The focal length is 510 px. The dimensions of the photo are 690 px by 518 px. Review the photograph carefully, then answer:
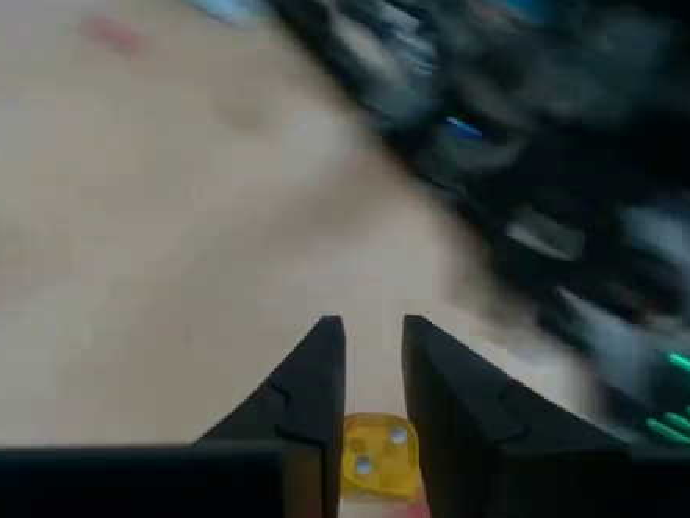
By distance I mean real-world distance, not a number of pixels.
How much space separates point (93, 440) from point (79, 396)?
0.020 m

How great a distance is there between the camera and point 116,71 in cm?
33.1

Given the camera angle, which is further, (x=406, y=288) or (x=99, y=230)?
(x=406, y=288)

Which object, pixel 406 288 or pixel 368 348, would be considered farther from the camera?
pixel 406 288

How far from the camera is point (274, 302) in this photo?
32.4 cm

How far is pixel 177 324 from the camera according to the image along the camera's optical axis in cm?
26.7

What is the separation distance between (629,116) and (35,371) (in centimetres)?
28.0

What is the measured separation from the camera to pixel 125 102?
1.058 ft

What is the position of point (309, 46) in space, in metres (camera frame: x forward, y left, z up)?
(0.545, 0.039, 0.231)

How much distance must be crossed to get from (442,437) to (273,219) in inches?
11.73

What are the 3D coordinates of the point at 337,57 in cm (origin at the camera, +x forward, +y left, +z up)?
(54.5, 0.9, 21.8)

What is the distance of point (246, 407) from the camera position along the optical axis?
67mm

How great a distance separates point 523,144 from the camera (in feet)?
0.799

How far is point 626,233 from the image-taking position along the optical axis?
24.1 cm

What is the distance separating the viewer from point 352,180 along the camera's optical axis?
46.8cm

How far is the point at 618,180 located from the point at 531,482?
0.723ft

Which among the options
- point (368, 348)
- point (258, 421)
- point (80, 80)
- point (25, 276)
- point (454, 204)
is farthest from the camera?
point (454, 204)

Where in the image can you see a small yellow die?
(379,457)
